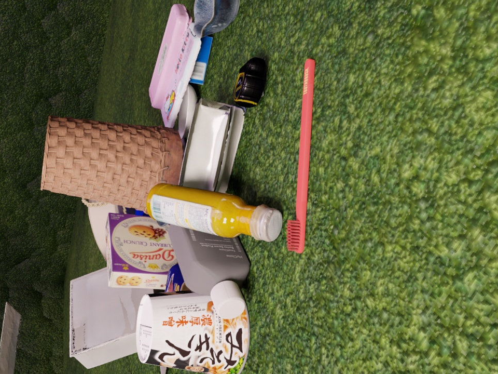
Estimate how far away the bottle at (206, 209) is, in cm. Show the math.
Opposite edges: (146, 200), (282, 226)
True size ≈ 17.3 cm
Size in the image = √((282 − 146)² + (226 − 200)²) = 138 px
Focal length ≈ 480 px
Distance = focal length × true size ÷ size in the image = 480 × 17.3 ÷ 138 = 60.2 cm
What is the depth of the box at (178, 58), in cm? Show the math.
Opposite edges: (180, 4), (170, 127)
True size ≈ 23.3 cm
Size in the image = √((180 − 170)² + (127 − 4)²) = 123 px
Distance = focal length × true size ÷ size in the image = 480 × 23.3 ÷ 123 = 90.9 cm
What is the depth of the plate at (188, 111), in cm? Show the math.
Opposite edges: (192, 86), (180, 137)
True size ≈ 9.8 cm
Size in the image = √((192 − 180)² + (137 − 86)²) = 52 px
Distance = focal length × true size ÷ size in the image = 480 × 9.8 ÷ 52 = 90.5 cm
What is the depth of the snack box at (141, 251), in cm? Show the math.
Opposite edges: (140, 215), (140, 288)
True size ≈ 13.0 cm
Size in the image = 288 − 215 = 73 px
Distance = focal length × true size ÷ size in the image = 480 × 13.0 ÷ 73 = 85.5 cm
